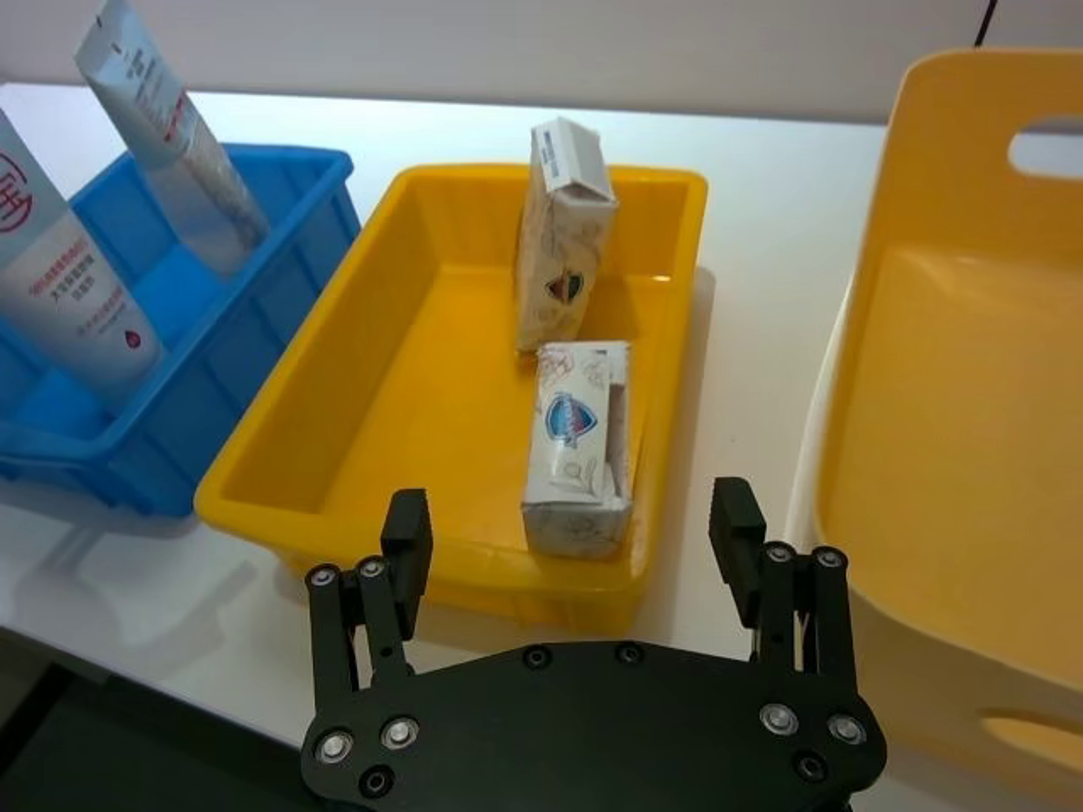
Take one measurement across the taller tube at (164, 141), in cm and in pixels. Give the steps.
Physical size ≈ 4.3 cm
Edges: (135, 160), (202, 117)
Size in pixels = √((202 - 135)² + (160 - 117)²) = 80 px
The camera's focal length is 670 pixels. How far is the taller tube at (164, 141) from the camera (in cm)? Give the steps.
Depth = focal length × physical size / size in pixels = 670 × 4.3 / 80 = 36.0 cm
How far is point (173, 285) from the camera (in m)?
0.458
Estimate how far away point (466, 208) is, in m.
0.396
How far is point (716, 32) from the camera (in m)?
0.475
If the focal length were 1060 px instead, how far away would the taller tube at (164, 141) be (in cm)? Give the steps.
Depth = focal length × physical size / size in pixels = 1060 × 4.3 / 80 = 57.0 cm
